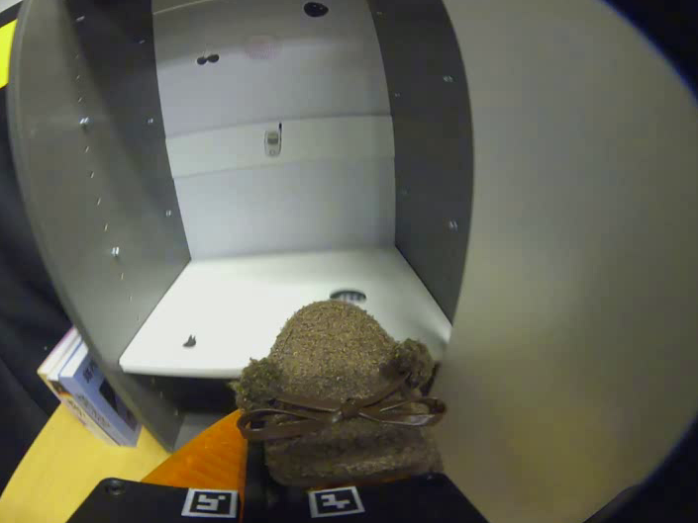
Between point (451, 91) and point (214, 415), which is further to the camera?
point (214, 415)

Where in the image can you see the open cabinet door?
[585,277]

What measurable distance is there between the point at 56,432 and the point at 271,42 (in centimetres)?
88.3

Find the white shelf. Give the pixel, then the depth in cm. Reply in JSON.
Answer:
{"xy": [239, 316], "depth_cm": 34.8}

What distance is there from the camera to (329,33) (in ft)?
1.196

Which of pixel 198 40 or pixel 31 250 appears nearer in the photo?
pixel 198 40

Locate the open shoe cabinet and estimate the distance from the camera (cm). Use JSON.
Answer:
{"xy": [89, 199], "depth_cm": 22.9}

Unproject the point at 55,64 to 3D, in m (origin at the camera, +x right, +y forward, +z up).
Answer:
(-0.240, 0.141, 0.213)

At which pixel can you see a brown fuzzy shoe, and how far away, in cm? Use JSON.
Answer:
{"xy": [340, 394], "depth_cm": 11.2}

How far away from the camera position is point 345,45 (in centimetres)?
37.7

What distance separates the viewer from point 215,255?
50.6 cm

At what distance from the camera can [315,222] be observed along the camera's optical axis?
1.648ft

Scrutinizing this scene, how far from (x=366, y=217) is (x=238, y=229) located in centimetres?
20.5

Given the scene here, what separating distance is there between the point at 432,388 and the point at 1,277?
0.992m

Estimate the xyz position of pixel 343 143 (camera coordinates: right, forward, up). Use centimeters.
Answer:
(-0.2, 44.7, 19.6)

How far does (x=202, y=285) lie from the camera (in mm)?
420

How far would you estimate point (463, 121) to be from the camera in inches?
9.75

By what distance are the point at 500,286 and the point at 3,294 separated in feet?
3.381

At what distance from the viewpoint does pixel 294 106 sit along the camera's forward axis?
1.357ft

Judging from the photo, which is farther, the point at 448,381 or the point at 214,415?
the point at 214,415

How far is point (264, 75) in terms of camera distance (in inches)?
15.14
